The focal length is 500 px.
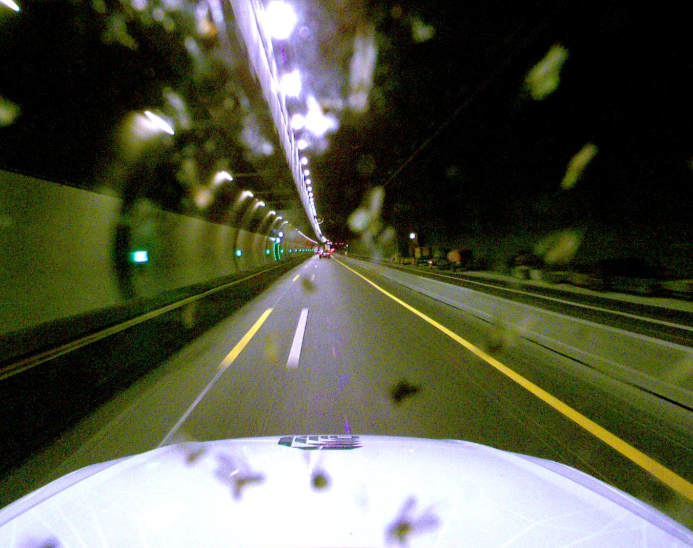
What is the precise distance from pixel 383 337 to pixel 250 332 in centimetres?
245

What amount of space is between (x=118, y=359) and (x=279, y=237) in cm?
6153

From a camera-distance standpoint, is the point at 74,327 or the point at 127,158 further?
the point at 127,158

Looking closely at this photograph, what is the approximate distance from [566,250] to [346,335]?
17.0 m

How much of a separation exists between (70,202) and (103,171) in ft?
4.36

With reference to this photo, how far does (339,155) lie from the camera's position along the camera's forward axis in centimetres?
3538

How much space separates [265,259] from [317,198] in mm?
12440

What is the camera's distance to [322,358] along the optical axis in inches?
277

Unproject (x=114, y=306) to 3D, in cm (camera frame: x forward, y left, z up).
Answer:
(1323, 639, -87)

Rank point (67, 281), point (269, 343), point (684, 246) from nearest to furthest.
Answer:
point (269, 343), point (67, 281), point (684, 246)

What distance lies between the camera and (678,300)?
13567 mm

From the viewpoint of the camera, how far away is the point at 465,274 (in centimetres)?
2824

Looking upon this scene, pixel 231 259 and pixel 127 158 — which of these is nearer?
pixel 127 158

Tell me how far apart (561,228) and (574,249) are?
4.98 feet

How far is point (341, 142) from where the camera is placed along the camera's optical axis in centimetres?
3067

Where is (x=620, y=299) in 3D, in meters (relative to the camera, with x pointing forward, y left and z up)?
(14.58, -7.59, -0.68)

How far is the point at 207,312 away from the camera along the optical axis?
39.4 feet

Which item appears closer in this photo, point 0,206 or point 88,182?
point 0,206

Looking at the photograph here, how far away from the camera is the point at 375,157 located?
35.6 metres

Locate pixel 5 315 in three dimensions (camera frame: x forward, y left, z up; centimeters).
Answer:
(890, 639, -77)

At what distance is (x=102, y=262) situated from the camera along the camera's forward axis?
524 inches

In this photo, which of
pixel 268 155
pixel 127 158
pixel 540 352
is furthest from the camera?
pixel 268 155

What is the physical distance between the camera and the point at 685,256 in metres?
15.5
